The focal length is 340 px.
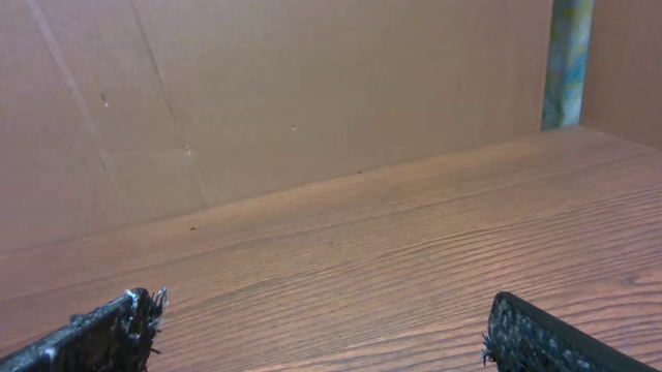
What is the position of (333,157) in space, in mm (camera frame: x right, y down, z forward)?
(10, -50, 634)

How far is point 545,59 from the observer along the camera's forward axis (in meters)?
0.608

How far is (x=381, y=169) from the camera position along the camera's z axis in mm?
639

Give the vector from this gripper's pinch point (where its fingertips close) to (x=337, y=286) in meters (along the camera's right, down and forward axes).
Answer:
(0.011, 0.080, 0.282)

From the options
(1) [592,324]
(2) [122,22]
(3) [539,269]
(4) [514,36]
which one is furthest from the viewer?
(4) [514,36]

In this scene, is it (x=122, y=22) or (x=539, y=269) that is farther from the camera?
(x=122, y=22)

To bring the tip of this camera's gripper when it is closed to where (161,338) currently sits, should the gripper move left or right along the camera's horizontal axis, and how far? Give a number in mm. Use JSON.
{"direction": "left", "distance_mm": 178}

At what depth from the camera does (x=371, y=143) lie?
63.2cm

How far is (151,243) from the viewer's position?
55.4cm

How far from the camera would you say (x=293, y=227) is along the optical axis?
51.0 centimetres

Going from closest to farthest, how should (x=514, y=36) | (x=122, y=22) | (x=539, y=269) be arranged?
(x=539, y=269)
(x=122, y=22)
(x=514, y=36)

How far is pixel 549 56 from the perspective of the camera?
1.996 feet

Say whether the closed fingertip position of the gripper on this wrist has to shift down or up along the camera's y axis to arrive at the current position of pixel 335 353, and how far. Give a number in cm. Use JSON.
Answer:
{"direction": "down", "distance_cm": 11.8}

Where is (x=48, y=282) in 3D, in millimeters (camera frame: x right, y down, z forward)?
(-426, 150, 506)

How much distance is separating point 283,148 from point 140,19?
0.987 feet

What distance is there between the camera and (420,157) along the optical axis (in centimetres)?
65.5

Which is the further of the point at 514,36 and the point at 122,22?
the point at 514,36

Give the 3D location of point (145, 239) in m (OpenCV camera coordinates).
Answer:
(-0.312, 0.094, 0.570)

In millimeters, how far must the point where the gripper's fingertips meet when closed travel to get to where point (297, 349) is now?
249

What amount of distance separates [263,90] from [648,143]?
0.632 m

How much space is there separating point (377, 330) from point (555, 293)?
0.170 meters

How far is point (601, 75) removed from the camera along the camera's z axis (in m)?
0.590

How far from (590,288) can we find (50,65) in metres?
0.769

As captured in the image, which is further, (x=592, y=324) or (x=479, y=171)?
(x=479, y=171)

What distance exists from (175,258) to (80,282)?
14.2 cm

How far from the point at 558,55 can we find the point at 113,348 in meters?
0.762

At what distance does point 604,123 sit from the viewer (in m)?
0.602
